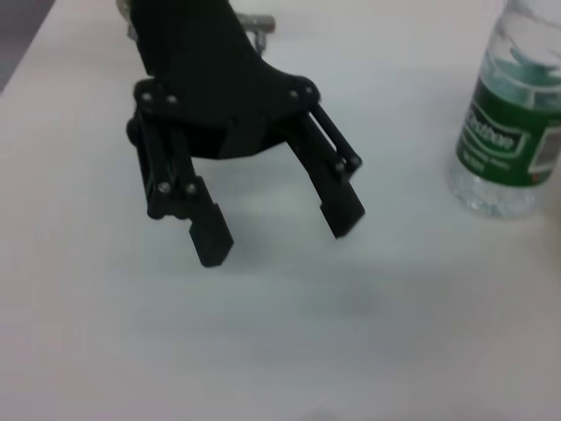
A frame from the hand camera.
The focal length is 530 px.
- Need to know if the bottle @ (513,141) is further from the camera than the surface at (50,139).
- no
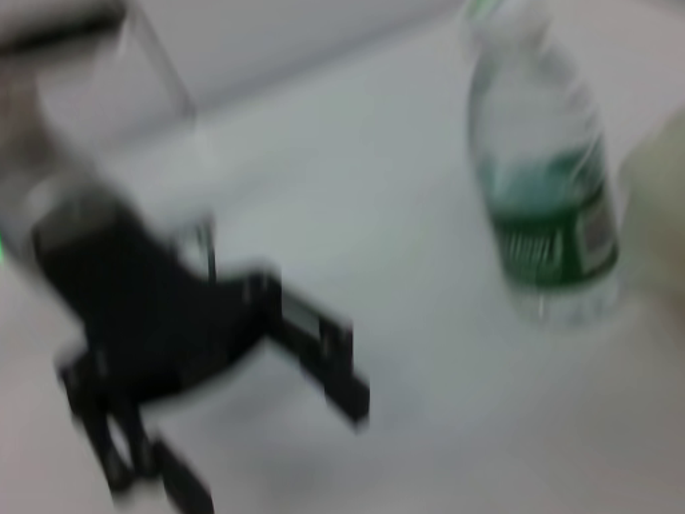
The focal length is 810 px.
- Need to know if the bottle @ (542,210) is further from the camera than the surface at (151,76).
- no
